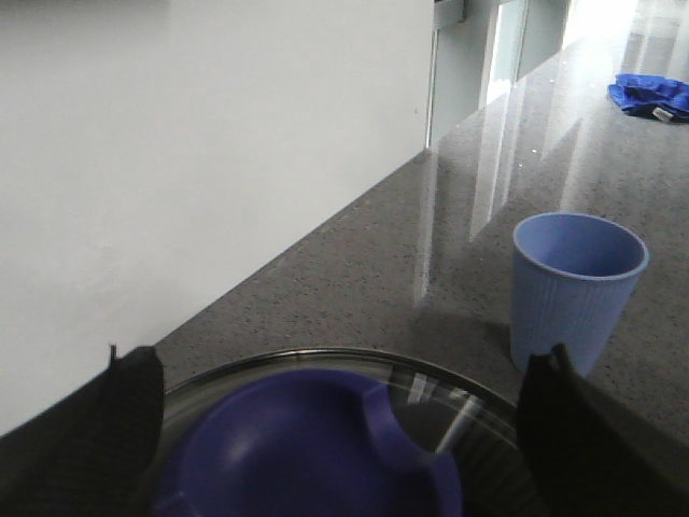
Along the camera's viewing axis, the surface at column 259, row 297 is 46 centimeters out.
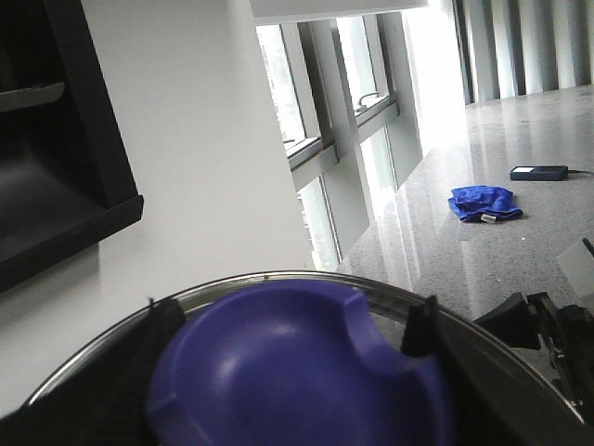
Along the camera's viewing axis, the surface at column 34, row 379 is 38 centimeters out.
